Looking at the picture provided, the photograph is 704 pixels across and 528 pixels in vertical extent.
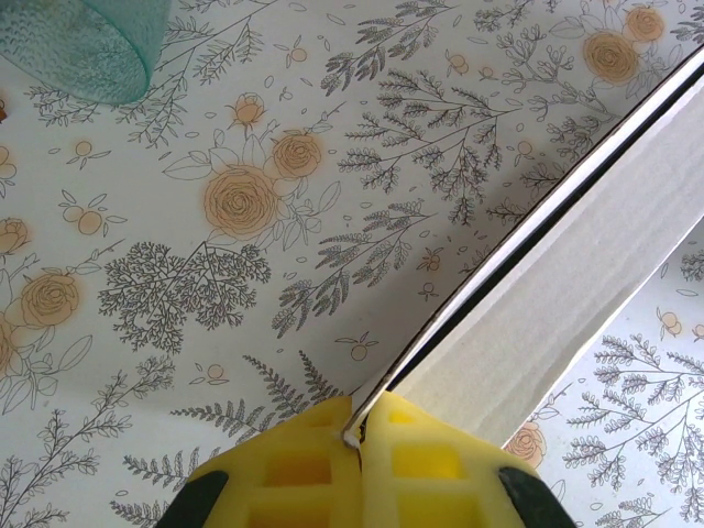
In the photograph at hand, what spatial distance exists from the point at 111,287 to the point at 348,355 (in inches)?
4.97

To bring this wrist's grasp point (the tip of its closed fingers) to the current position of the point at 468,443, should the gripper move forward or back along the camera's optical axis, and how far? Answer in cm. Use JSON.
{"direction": "back", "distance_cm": 2.3}

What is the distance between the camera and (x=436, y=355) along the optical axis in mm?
103

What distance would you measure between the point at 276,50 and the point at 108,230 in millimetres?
142

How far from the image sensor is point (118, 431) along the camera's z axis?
204 millimetres

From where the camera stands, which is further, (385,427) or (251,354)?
(251,354)

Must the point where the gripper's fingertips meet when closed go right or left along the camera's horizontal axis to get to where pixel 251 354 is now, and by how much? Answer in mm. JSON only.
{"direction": "left", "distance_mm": 55}

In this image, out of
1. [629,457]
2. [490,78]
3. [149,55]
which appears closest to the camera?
[149,55]

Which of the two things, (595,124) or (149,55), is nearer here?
(149,55)

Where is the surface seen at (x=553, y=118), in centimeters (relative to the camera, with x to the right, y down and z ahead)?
(12.5, -9.3, 26.9)

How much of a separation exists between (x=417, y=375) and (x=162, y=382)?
16.0 centimetres

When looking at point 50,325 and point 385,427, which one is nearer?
point 385,427

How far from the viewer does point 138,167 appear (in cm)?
23.2

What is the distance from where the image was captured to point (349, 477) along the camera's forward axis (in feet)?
0.203

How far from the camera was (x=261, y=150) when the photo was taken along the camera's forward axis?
242 millimetres

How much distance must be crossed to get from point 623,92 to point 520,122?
79mm

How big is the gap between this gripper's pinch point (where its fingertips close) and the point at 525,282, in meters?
0.053

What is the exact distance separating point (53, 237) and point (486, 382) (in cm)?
22.4

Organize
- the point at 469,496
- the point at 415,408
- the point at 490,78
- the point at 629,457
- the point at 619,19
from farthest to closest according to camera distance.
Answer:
the point at 619,19, the point at 490,78, the point at 629,457, the point at 415,408, the point at 469,496

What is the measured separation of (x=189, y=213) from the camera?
0.754 feet

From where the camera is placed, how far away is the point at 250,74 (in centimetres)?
25.1

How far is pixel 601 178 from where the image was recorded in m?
0.116

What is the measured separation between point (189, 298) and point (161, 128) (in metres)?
0.098

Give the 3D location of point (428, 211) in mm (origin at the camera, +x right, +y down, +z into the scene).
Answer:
(42, -30, 246)

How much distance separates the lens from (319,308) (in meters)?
0.228

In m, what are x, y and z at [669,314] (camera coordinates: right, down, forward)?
(0.186, 0.029, 0.252)

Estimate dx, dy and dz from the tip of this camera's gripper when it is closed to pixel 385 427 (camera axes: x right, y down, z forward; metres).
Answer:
(0.004, -0.005, -0.016)
